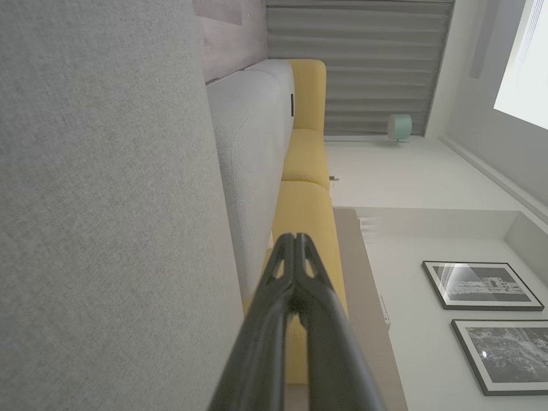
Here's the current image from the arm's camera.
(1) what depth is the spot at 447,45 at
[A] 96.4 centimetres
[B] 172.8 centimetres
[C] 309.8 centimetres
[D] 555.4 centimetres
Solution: C
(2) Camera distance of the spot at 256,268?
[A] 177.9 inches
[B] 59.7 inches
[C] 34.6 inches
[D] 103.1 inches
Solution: C
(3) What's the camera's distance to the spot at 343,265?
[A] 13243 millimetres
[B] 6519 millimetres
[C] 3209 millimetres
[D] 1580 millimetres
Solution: D
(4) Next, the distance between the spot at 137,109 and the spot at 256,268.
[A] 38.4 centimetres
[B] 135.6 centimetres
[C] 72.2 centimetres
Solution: C
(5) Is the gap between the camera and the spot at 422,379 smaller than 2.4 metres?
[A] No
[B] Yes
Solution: B
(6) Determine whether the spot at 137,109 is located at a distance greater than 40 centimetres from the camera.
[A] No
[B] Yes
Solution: A
